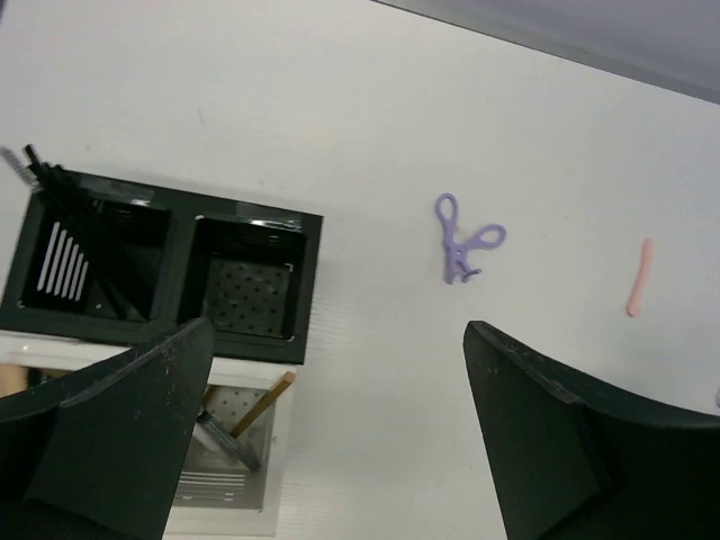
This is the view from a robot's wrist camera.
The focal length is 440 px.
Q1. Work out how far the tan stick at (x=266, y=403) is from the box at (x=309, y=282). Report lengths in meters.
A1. 0.085 meters

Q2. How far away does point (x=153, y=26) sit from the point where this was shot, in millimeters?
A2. Point (x=153, y=26) sits about 441 millimeters away.

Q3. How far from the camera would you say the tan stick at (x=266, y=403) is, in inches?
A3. Approximately 11.5 inches.

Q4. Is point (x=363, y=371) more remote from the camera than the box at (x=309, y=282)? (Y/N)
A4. Y.

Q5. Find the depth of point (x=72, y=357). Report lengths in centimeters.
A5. Its depth is about 26.2 centimeters.

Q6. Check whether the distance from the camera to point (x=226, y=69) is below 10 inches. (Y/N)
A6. N.

